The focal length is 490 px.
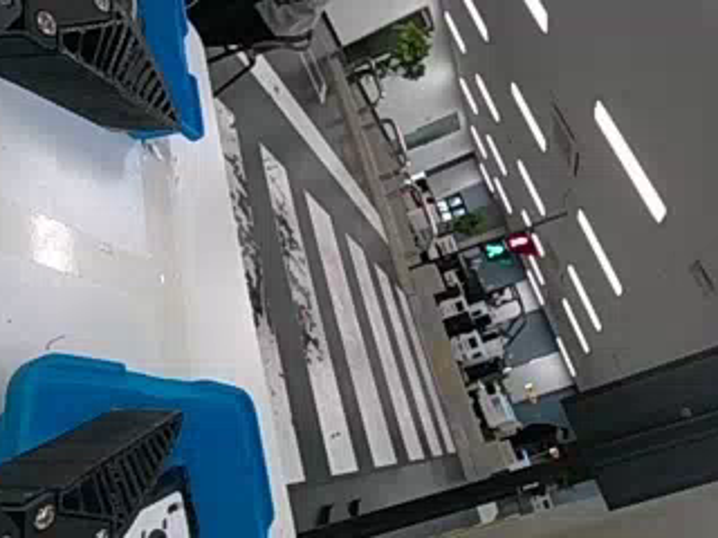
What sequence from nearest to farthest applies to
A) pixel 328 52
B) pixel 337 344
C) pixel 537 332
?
pixel 337 344, pixel 328 52, pixel 537 332

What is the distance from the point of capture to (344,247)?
467.3 centimetres

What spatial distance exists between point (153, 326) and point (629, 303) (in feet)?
21.587

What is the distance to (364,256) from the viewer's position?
5.334 metres

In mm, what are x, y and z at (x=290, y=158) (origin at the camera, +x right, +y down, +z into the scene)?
(-563, -916, 4012)

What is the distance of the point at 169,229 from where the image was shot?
0.583 meters

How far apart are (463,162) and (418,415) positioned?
4.366 m

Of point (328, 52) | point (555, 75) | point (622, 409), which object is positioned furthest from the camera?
point (328, 52)

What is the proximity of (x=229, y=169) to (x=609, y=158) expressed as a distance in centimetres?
381.2

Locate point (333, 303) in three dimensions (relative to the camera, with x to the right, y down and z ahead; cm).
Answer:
(-19.2, 25.9, 364.3)

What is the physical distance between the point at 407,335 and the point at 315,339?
3133mm

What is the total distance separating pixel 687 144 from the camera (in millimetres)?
3301

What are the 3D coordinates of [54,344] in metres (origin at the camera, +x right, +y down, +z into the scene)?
(-0.236, 0.058, 0.376)

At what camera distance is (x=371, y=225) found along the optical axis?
21.153 feet

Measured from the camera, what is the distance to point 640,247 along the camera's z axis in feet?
16.059

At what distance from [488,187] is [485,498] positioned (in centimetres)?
660.7

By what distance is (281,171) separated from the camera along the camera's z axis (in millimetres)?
3662

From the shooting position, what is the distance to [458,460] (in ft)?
20.271

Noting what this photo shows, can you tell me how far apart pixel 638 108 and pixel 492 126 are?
3.299 meters

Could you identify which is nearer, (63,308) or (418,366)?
(63,308)

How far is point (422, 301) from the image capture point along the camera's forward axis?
296.59 inches

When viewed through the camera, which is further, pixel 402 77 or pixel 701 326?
pixel 402 77
